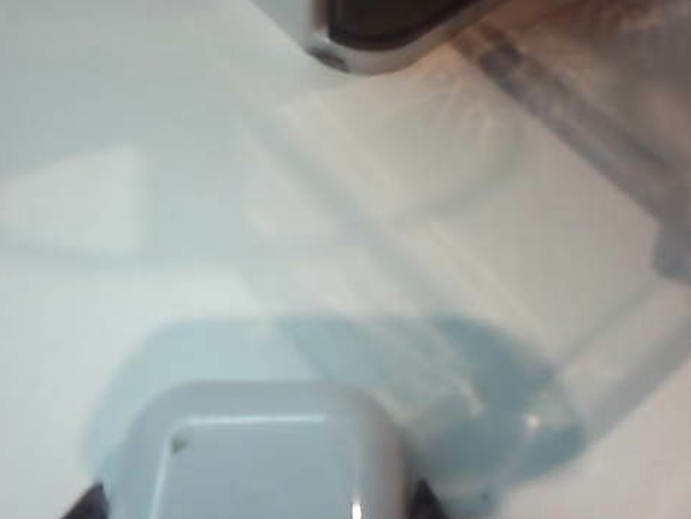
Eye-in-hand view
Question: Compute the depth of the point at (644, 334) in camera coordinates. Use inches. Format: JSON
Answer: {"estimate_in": 5.0}

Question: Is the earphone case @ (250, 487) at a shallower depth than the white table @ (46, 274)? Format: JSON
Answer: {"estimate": true}

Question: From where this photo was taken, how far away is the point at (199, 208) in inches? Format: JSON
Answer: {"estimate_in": 5.4}

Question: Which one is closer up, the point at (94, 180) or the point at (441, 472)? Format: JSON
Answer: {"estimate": "point at (441, 472)"}

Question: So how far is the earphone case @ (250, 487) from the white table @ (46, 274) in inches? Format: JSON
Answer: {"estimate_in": 2.7}

